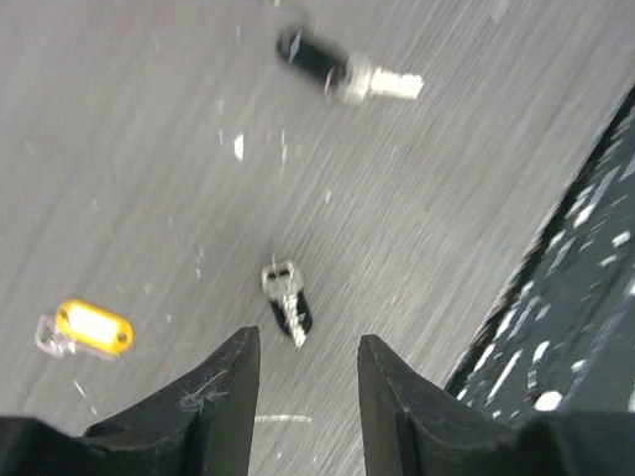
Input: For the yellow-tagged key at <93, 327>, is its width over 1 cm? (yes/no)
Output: Yes
